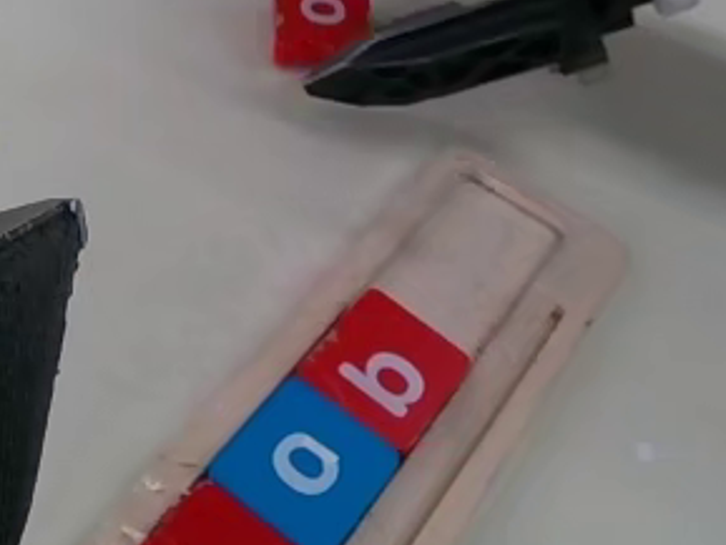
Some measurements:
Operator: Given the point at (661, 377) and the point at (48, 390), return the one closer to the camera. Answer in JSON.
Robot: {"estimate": "point at (48, 390)"}
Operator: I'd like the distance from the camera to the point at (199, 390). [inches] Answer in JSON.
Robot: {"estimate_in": 9.0}
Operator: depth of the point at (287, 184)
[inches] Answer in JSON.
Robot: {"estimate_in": 10.4}
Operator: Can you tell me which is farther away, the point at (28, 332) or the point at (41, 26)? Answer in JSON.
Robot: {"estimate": "point at (41, 26)"}
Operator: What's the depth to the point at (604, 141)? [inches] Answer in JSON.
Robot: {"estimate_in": 11.8}
